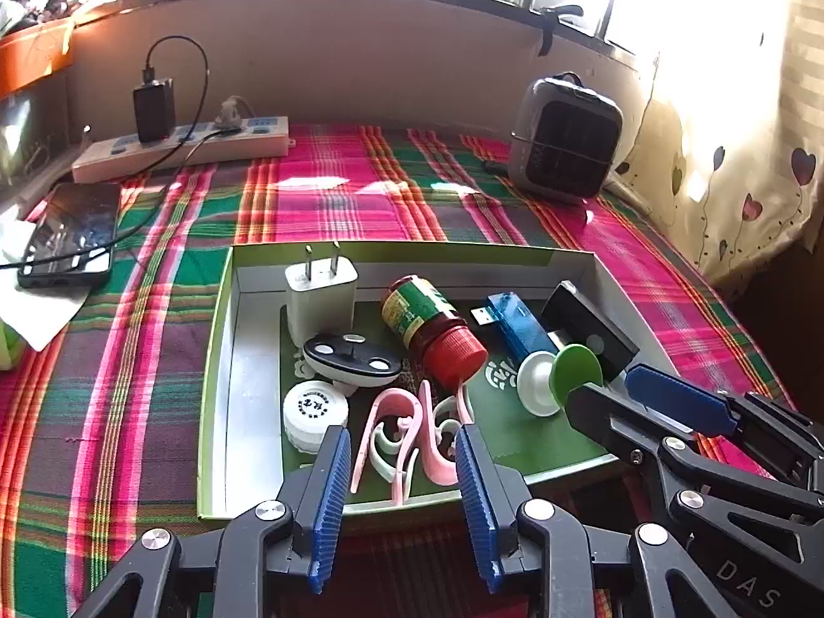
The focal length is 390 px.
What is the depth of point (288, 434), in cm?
15.1
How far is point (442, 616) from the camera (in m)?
0.121
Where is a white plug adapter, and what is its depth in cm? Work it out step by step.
Position in the image: (318, 287)
Endpoints: (286, 296), (355, 292)
Span in the image = √((355 − 286)² + (296 − 292)²) = 69 px
True span ≈ 3.3 cm
Depth = focal length × true span / span in the image = 390 × 3.3 / 69 = 18.7 cm
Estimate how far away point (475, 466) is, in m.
0.097
